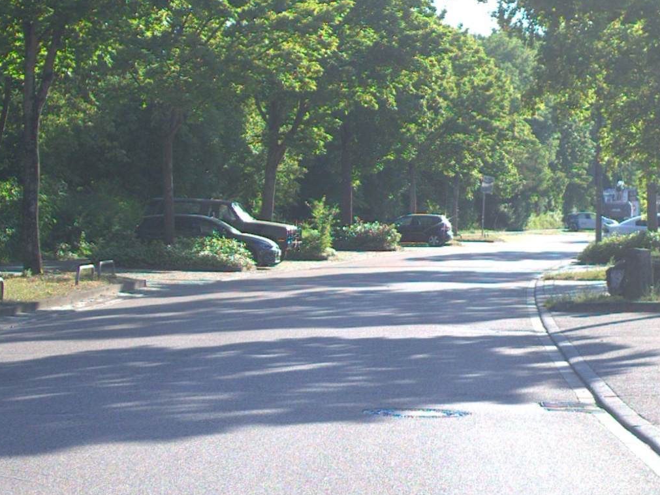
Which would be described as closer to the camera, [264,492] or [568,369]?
[264,492]

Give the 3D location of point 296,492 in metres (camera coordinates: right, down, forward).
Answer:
(-0.19, 1.34, 12.34)

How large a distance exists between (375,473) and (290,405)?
16.0 feet

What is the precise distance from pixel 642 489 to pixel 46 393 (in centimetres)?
812

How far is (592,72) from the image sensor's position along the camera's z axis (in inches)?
1896

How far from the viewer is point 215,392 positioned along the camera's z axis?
1951cm

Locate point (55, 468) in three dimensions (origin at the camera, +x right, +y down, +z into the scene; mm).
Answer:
(-1640, 1311, 13411)

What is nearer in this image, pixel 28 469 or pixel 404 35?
pixel 28 469

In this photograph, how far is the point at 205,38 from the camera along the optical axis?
56.4 m

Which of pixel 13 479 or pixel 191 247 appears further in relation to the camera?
pixel 191 247

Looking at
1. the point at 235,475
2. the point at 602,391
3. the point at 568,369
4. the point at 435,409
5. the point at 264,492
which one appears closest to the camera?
the point at 264,492

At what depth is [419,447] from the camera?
15.1 meters

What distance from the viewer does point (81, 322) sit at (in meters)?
32.0

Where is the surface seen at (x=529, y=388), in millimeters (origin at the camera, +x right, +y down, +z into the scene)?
(1858, 1307, 20830)

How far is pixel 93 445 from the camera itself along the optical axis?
581 inches

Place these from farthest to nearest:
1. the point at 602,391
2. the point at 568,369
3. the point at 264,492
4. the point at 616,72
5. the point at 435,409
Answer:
the point at 616,72
the point at 568,369
the point at 602,391
the point at 435,409
the point at 264,492

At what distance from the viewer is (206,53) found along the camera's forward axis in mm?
56278

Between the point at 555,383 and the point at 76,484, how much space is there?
30.6 ft

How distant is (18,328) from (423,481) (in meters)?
18.2

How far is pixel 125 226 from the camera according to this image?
72815 mm

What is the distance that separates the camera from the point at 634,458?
14.6 m

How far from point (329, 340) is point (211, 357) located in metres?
2.94

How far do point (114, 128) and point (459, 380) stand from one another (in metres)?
55.9
